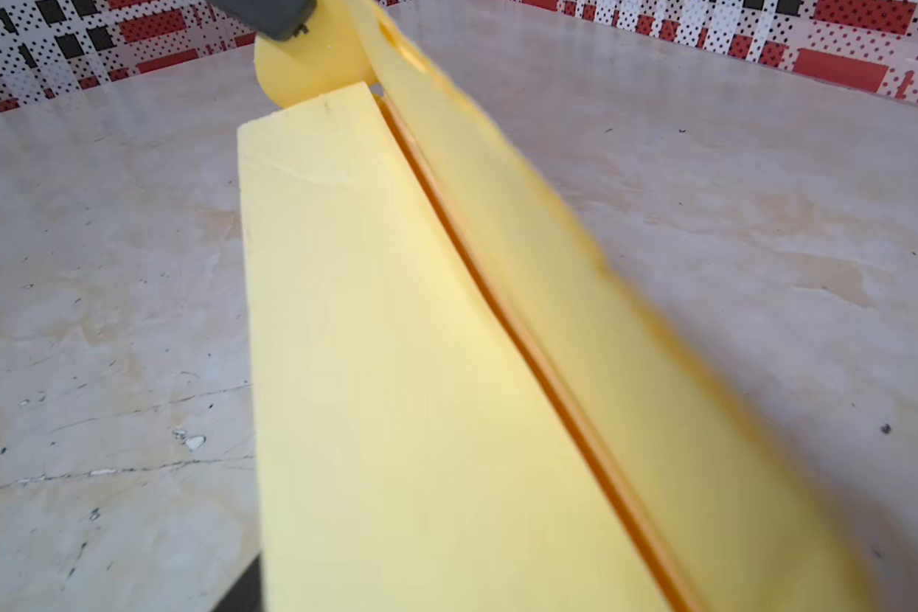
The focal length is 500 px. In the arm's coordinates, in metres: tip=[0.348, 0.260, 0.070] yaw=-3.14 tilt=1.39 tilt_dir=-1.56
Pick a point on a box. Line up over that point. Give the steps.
Box: at (419, 402)
Going straight down, the gripper lands at: (458, 543)
Error right in the image: about -0.002 m
Error up in the image: about 0.000 m
Image right, in the arm's axes = (cos(yaw), sin(yaw)) = (cos(-3.14), sin(-3.14)) = (-1.000, -0.002)
Image up, in the arm's axes = (-sin(yaw), cos(yaw)) = (0.002, -1.000)
Move = error right * image right + error up * image up = -0.002 * (-1.000, -0.002) + 0.000 * (0.002, -1.000) = (0.002, 0.000) m
Target = tip + move = (0.348, 0.260) + (0.002, 0.000) = (0.350, 0.260) m
Length of the move = sqrt(0.002^2 + 0.000^2) = 0.002 m
Lined up before the move (within 0.02 m)? 0.002 < 0.02, so yes
